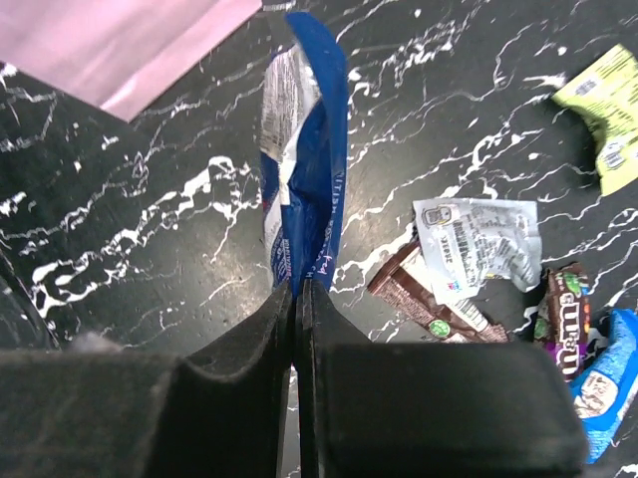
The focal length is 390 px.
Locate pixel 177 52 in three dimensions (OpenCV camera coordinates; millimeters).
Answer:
(-115, -154, 315)

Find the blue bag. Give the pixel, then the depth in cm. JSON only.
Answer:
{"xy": [314, 159], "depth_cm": 12.1}

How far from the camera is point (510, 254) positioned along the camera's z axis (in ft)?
1.01

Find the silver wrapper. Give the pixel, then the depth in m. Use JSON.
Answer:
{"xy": [479, 245], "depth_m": 0.304}

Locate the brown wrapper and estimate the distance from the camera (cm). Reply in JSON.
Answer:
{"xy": [419, 299], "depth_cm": 31.8}

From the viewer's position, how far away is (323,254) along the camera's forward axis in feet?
0.44

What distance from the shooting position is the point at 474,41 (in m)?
0.33

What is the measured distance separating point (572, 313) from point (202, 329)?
30.7 cm

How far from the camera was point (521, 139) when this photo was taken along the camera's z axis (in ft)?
1.09

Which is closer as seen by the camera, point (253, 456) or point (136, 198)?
point (253, 456)

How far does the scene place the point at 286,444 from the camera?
351 mm

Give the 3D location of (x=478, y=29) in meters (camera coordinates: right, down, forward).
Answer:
(0.133, -0.179, 0.326)

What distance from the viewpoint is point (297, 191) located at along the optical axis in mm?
125

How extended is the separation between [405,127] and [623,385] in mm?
265

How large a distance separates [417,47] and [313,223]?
0.874 feet

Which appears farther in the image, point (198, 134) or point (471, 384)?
point (198, 134)

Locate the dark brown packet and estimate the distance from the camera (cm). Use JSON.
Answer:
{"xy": [563, 309], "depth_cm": 30.4}

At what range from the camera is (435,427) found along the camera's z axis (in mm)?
30

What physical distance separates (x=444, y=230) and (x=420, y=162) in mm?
62

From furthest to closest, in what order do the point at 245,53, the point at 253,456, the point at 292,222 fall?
1. the point at 245,53
2. the point at 292,222
3. the point at 253,456

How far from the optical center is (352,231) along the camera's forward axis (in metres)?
0.34
